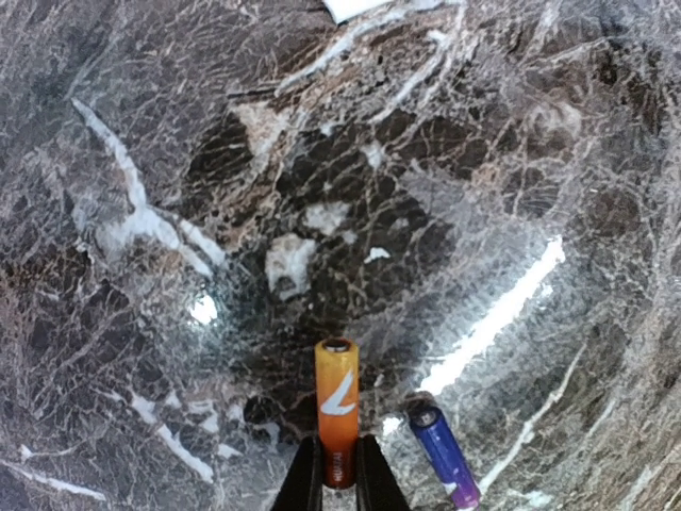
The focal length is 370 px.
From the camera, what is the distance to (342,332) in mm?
96

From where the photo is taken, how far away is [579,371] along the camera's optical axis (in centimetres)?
10.0

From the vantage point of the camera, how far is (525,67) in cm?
8.6

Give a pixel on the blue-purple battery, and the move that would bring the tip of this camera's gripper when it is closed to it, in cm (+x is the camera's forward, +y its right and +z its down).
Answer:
[444,452], offset (-0.1, 3.0, 0.2)

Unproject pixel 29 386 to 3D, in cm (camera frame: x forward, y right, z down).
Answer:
(9.7, -11.2, 4.8)

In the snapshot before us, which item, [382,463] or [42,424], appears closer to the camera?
[382,463]

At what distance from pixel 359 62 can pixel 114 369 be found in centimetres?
11.4

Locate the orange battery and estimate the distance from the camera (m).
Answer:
(337, 409), 0.081 m

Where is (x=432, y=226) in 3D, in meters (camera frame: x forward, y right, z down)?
(0.092, 0.026, -0.008)

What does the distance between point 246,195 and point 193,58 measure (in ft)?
0.138

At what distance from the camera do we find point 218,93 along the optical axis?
0.086 m

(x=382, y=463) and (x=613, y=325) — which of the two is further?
(x=613, y=325)

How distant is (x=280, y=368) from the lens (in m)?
0.097

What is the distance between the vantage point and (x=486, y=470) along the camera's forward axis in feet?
0.342

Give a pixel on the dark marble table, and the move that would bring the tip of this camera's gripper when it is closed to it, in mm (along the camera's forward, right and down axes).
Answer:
[214,160], offset (-4, -33, -79)

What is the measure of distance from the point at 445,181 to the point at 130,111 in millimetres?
88

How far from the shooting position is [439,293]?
9.5 cm

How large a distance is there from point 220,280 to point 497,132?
8.5cm

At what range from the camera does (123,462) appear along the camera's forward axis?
0.332ft
